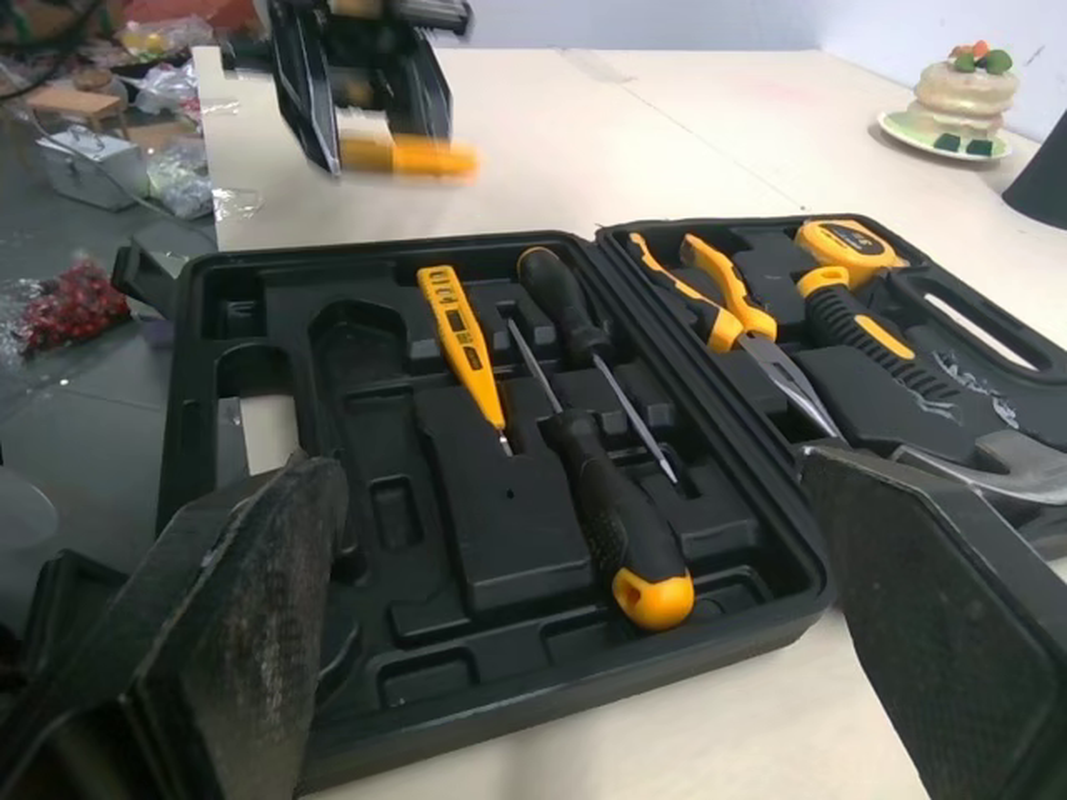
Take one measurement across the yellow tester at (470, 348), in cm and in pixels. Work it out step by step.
Physical size ≈ 1.8 cm
Endpoints: (446, 358), (485, 343)
Apparent size = √((485 − 446)² + (358 − 343)²) = 42 px
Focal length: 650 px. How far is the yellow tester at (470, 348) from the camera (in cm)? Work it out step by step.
Depth = focal length × physical size / apparent size = 650 × 1.8 / 42 = 27.9 cm
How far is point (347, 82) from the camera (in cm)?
26.5
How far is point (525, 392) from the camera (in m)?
0.257
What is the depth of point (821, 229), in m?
0.368
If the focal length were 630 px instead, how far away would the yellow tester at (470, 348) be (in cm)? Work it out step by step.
Depth = focal length × physical size / apparent size = 630 × 1.8 / 42 = 27.0 cm
